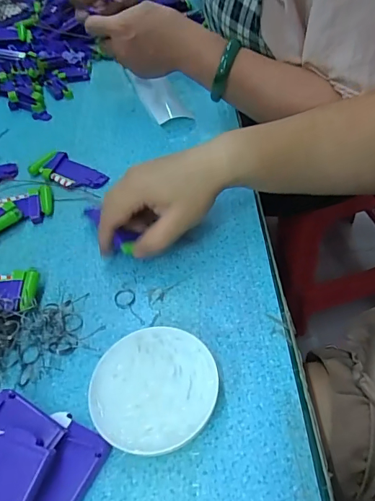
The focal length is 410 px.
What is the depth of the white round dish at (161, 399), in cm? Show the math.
Edges: (87, 390), (218, 390)
Real size ≈ 9.7 cm
Size in pixels = 218 − 87 = 131 px
Distance from the camera = focal length × real size / size in pixels = 410 × 9.7 / 131 = 30.4 cm
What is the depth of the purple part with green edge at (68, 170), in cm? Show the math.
Edges: (37, 160), (104, 185)
Real size ≈ 8.3 cm
Size in pixels = √((104 − 37)² + (185 − 160)²) = 72 px
Distance from the camera = focal length × real size / size in pixels = 410 × 8.3 / 72 = 47.3 cm
